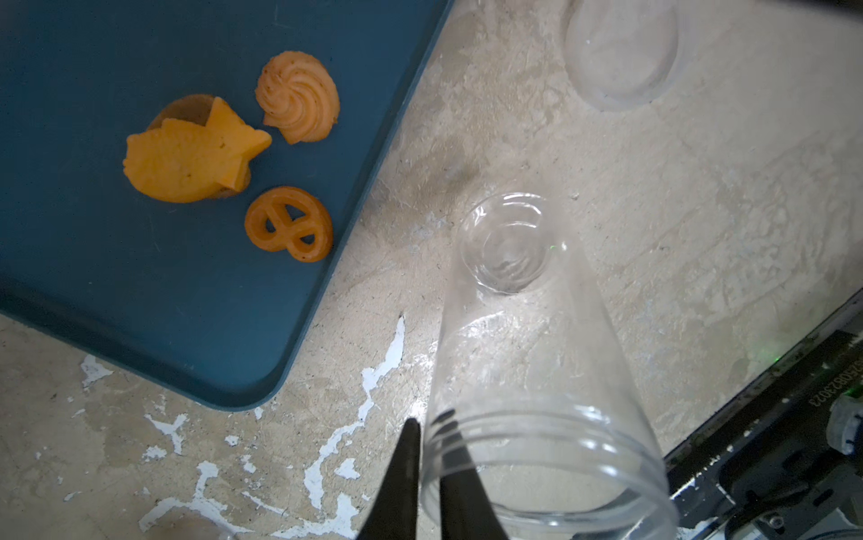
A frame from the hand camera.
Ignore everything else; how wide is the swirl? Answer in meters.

0.038 meters

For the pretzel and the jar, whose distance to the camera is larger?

the jar

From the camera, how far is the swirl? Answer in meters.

0.151 meters

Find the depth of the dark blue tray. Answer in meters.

0.176 meters

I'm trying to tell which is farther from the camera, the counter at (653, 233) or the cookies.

the counter

